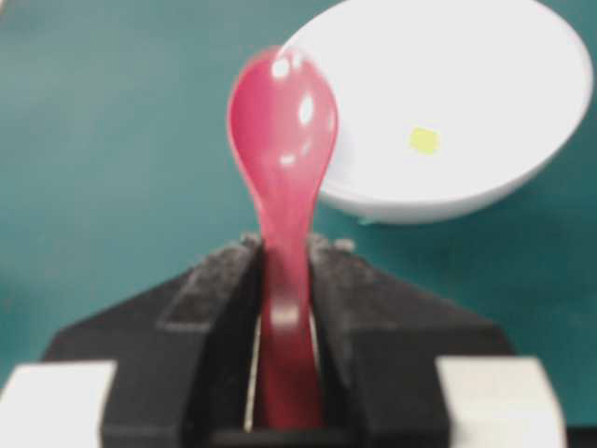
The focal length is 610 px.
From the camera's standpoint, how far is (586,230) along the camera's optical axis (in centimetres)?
30.3

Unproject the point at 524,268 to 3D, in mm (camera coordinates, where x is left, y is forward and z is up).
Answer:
(-113, 298, -17)

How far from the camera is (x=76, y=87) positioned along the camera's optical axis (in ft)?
1.485

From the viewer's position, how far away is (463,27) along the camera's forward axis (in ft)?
1.103

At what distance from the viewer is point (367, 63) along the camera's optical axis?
35.4 centimetres

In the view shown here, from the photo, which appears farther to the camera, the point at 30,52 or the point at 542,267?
the point at 30,52

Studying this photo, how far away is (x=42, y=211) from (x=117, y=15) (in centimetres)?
20.2

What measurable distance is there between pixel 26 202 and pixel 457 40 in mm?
284

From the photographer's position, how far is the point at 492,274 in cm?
30.0

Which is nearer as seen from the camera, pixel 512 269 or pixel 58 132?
pixel 512 269

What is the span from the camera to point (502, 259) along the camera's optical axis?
0.997 feet

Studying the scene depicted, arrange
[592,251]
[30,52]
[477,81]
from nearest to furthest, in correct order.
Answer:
[592,251], [477,81], [30,52]

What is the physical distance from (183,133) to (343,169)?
0.128 metres

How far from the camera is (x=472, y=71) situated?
34.2 centimetres

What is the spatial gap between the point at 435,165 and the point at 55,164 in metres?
0.249

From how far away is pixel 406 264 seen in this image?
31.3 centimetres

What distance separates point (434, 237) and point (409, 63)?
0.109m

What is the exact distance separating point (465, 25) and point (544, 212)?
11.2 cm

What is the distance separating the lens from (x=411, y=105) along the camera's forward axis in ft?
1.176

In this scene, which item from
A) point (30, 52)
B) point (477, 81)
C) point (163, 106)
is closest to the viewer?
point (477, 81)

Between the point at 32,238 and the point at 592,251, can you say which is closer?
the point at 592,251

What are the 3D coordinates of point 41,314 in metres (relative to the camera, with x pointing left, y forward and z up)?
(0.142, 0.340, -0.046)

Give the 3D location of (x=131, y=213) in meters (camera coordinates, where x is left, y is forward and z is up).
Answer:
(0.100, 0.369, 0.012)
